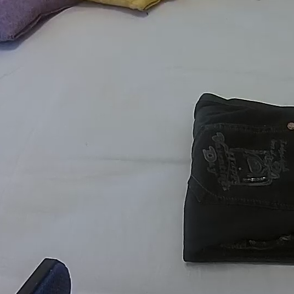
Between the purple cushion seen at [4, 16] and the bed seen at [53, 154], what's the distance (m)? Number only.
0.558
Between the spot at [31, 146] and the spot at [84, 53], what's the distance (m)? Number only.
0.293
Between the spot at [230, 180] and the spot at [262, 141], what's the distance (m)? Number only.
0.076
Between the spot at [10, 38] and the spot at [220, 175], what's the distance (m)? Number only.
0.693
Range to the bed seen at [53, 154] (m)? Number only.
0.470
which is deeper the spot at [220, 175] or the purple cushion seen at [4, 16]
purple cushion seen at [4, 16]
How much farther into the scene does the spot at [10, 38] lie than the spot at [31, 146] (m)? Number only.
0.313
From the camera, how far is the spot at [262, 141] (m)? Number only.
0.394
